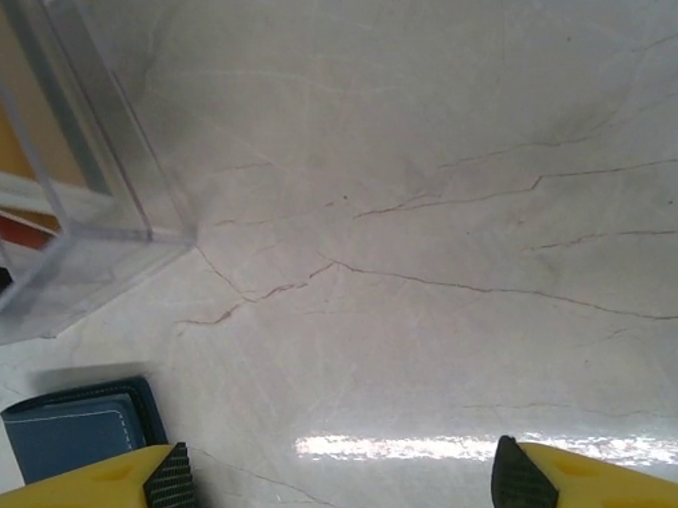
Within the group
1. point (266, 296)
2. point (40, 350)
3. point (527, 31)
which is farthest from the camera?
point (40, 350)

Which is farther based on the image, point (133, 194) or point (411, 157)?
point (133, 194)

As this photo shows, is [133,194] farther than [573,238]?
Yes

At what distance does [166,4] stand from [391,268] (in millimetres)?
111

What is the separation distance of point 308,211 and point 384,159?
28mm

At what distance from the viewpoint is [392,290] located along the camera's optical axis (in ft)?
0.501

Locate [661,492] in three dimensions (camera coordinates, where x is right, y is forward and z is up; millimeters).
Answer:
(44, 70, -32)

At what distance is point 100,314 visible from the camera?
8.05 inches

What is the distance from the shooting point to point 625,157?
12.3 cm

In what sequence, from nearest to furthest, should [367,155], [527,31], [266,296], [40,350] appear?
[527,31] < [367,155] < [266,296] < [40,350]

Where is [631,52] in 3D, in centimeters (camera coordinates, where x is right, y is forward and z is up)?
(6.6, 12.0, 4.5)

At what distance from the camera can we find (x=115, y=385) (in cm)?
19.9

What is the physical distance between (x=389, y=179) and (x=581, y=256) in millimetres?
53

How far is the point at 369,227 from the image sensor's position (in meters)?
0.152

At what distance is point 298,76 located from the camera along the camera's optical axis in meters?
0.154

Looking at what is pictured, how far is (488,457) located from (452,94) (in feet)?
0.332

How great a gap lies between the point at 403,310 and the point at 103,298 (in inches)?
4.69

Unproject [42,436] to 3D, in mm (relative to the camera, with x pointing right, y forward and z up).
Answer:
(-120, 206, -73)

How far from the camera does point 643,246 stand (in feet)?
0.408

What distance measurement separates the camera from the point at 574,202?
12.9 centimetres

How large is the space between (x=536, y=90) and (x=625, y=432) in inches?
3.50

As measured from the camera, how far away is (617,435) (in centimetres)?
13.3

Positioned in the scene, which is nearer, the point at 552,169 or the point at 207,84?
the point at 552,169
